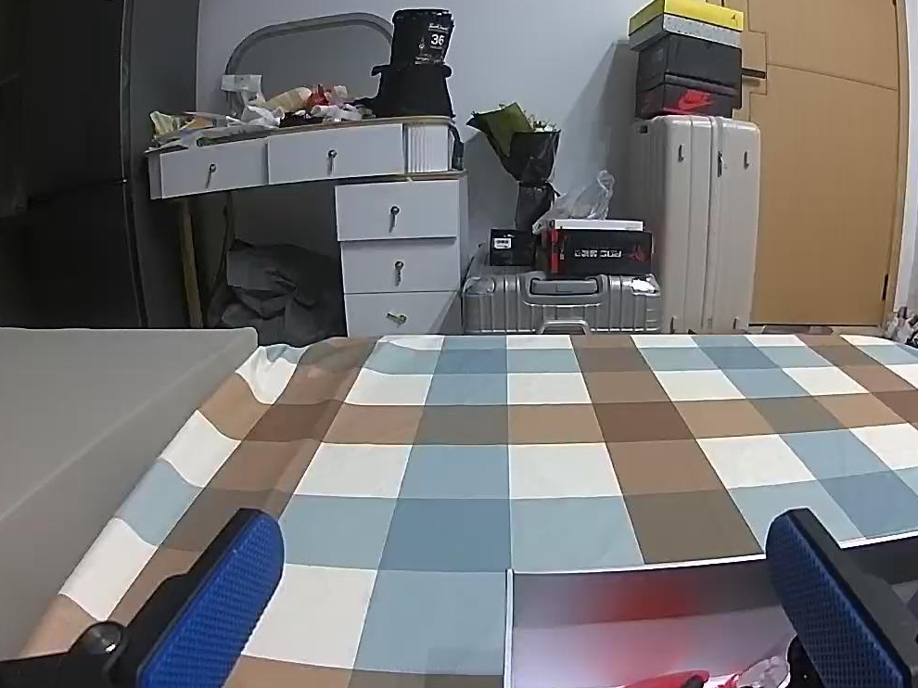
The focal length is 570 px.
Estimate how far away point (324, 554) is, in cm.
25.8
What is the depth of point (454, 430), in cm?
38.6
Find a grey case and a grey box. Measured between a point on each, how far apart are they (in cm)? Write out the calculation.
Grey case: pixel (500, 300), depth ~ 130.1 cm
Grey box: pixel (706, 622), depth ~ 17.2 cm
Offset in the image plane ~ 24.4 cm
Depth offset = 130.1 - 17.2 = 112.9 cm
Straight-line distance = sqrt(offset in the image plane**2 + depth offset**2) = sqrt(24.4**2 + 112.9**2) = 115.5 cm
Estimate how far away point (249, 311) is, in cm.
163.0
